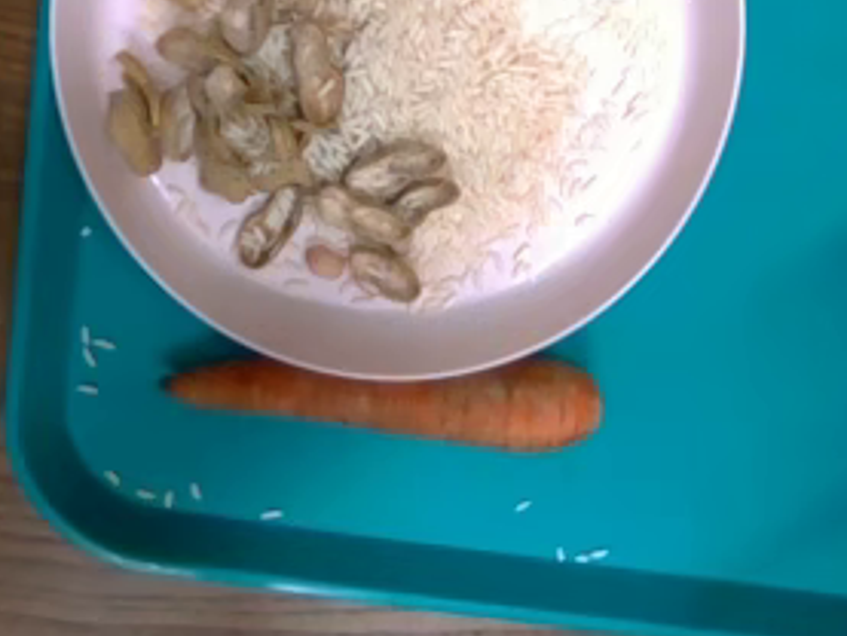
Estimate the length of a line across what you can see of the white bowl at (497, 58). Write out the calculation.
Actual size ≈ 18.8 cm
Opposite edges: (53, 58), (741, 58)
Apparent size = 741 - 53 = 688 px
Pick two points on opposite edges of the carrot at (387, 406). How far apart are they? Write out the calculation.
Actual size ≈ 12.1 cm
Opposite edges: (194, 406), (600, 406)
Apparent size = 600 - 194 = 406 px
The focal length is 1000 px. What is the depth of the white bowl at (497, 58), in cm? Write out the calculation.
Depth = focal length · actual size / apparent size = 1000 · 18.8 / 688 = 27.3 cm
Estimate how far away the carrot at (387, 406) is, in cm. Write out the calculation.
Depth = focal length · actual size / apparent size = 1000 · 12.1 / 406 = 29.8 cm
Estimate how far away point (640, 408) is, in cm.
31.6
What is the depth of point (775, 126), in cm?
29.6
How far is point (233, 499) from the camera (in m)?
0.315
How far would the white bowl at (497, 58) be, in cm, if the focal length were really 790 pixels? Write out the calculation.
Depth = focal length · actual size / apparent size = 790 · 18.8 / 688 = 21.6 cm
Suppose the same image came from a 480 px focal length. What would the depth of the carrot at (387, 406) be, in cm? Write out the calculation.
Depth = focal length · actual size / apparent size = 480 · 12.1 / 406 = 14.3 cm
